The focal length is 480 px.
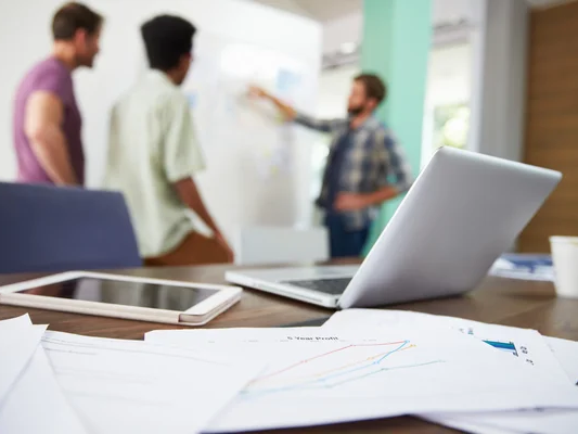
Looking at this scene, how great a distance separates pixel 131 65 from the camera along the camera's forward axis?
2299mm

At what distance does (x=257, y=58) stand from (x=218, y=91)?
1.23ft

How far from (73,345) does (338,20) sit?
4414 millimetres

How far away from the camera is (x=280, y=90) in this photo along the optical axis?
3019mm

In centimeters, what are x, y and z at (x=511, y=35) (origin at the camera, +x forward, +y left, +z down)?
(422, -194, -159)

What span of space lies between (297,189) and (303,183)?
65 millimetres

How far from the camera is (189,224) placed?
250 centimetres

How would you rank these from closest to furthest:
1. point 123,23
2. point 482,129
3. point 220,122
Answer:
point 123,23 < point 220,122 < point 482,129

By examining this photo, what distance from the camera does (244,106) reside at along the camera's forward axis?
2833 millimetres

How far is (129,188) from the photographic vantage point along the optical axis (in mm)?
2297

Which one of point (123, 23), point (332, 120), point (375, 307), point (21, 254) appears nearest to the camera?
point (375, 307)

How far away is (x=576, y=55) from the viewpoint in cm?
425

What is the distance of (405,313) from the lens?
2.05 feet

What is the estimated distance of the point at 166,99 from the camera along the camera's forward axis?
2.40 meters

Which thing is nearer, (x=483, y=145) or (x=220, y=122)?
(x=220, y=122)

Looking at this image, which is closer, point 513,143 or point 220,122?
point 220,122

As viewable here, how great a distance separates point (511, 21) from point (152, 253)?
3716 millimetres

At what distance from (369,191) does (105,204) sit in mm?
2160

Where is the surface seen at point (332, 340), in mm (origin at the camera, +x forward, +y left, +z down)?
(457, -41, 118)

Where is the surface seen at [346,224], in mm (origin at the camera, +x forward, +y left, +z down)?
(3194, -383, 47)

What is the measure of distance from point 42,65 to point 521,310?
2047 millimetres

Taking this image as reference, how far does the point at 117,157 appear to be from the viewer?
7.42 ft

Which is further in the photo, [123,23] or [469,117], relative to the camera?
[469,117]
